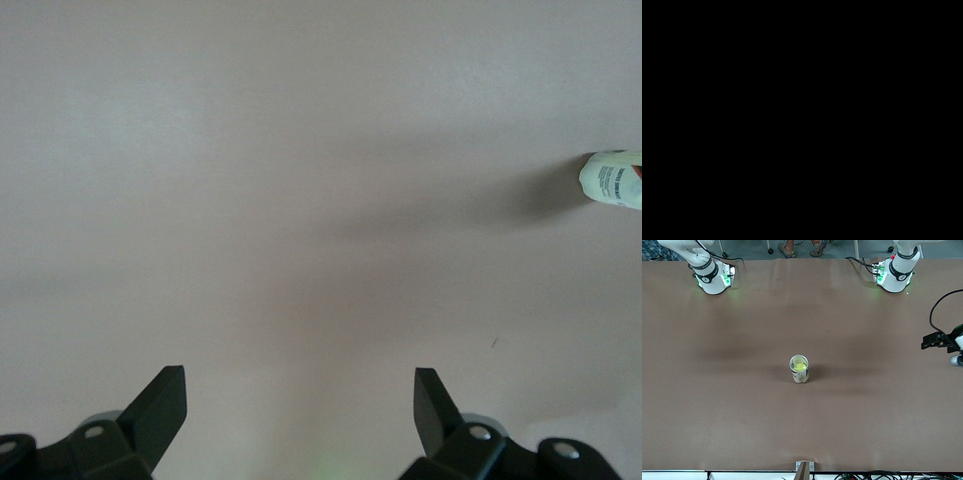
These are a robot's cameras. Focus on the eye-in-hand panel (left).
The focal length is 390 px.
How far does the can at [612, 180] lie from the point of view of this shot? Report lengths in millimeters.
506 millimeters.

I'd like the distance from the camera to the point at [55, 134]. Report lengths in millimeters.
469 millimeters.

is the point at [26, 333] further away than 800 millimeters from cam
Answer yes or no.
No.

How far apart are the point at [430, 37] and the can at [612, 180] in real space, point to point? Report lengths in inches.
11.9 inches.

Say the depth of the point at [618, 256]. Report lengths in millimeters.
612 millimeters.

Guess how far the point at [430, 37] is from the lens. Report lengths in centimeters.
48.8 centimeters.

